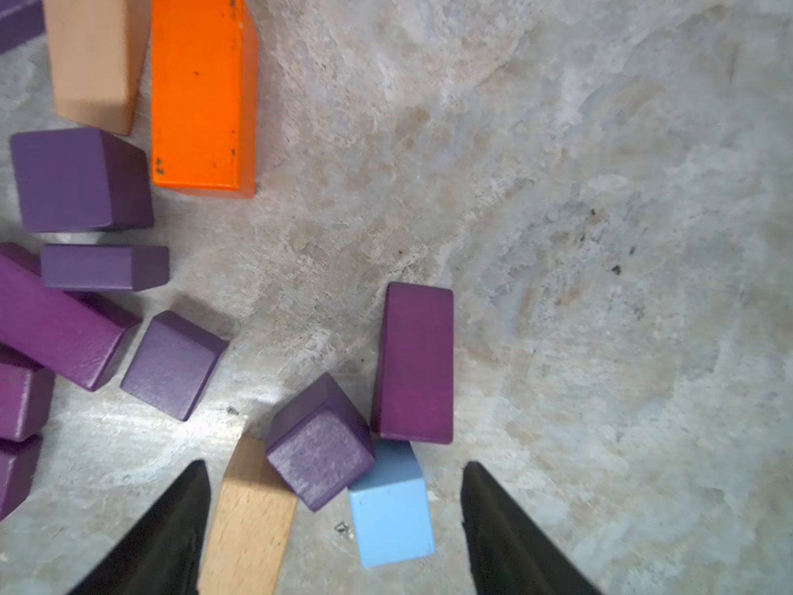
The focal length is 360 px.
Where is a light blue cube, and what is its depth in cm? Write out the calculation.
Pixel: (388, 497)
Edge pixels: (351, 507), (426, 495)
Apparent size = √((426 − 351)² + (507 − 495)²) = 76 px
Physical size ≈ 3.0 cm
Distance from the camera = focal length × physical size ÷ apparent size = 360 × 3.0 ÷ 76 = 14.2 cm
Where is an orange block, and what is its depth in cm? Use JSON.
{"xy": [202, 21], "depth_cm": 11.2}
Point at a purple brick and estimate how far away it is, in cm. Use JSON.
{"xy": [72, 332], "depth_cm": 13.6}
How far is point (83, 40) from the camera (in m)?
0.123
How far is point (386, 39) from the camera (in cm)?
14.7
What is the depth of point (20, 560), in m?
0.160
